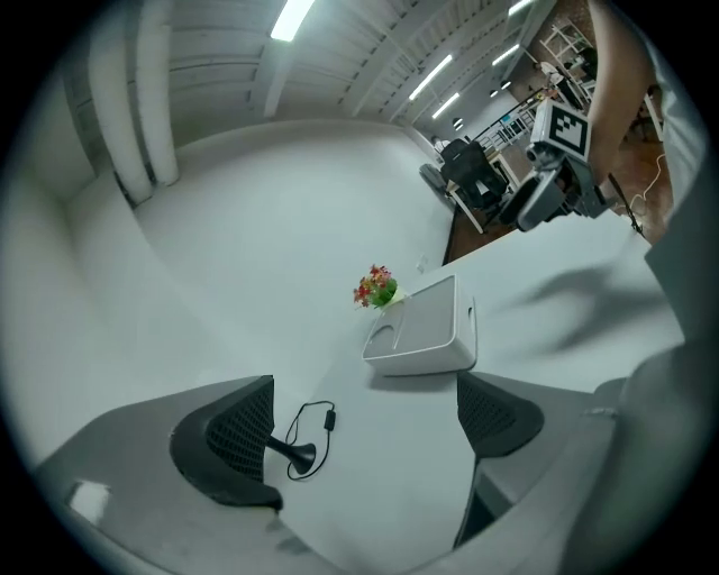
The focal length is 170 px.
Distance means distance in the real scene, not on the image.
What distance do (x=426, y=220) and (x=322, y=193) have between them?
5.059ft

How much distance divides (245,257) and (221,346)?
56.7cm

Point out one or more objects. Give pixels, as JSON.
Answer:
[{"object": "black cord", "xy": [328, 419]}]

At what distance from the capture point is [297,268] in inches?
41.35

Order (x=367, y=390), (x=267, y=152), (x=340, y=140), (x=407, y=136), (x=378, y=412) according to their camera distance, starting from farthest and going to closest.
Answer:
1. (x=407, y=136)
2. (x=340, y=140)
3. (x=267, y=152)
4. (x=367, y=390)
5. (x=378, y=412)

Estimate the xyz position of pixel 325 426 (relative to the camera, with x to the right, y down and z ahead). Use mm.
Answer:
(-104, 385, 392)

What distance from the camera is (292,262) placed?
41.25 inches

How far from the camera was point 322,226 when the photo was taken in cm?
126.4

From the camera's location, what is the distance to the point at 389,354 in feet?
1.135

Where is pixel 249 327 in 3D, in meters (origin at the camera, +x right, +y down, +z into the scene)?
(-0.603, 0.207, 0.803)

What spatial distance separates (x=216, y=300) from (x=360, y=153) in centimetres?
241.4

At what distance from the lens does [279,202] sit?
3.662 feet

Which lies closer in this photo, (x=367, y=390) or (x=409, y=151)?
(x=367, y=390)

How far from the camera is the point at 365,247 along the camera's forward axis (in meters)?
1.431

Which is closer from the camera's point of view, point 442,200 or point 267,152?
point 267,152

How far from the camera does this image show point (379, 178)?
196.7 cm

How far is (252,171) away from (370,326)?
4.854ft

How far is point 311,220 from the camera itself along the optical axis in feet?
4.016
